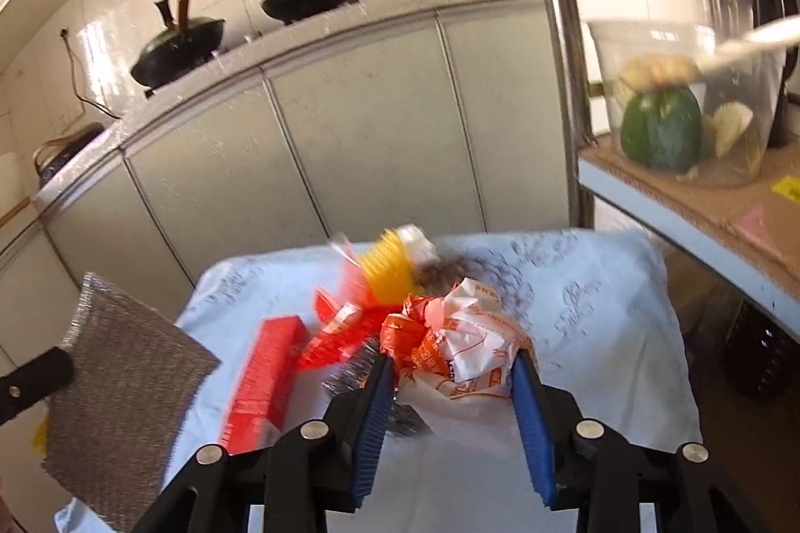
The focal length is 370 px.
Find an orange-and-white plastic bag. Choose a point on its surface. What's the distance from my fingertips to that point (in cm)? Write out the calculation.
Where the fingertips would meet: at (453, 368), depth ≈ 12.9 cm
Orange-and-white plastic bag: at (454, 348), depth ≈ 11.8 cm
Ahead = object depth - fingertip depth = 11.8 - 12.9 = -1.1 cm
Right of the fingertips ≈ 0.0 cm
Down from the fingertips ≈ -1.0 cm
Total distance = √(ahead² + right² + down²) = √((-1.1)² + 0.0² + (-1.0)²) = 1.5 cm
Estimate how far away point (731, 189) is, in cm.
27.2
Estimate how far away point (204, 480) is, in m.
0.05
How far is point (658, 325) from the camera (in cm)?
22.3
